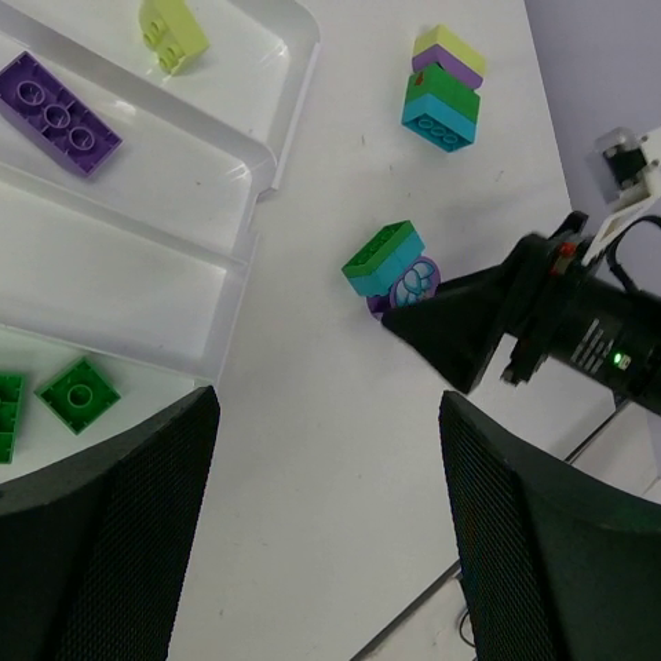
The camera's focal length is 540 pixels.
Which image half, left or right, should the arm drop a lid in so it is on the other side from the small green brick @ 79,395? Right
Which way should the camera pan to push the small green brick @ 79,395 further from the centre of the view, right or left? Right
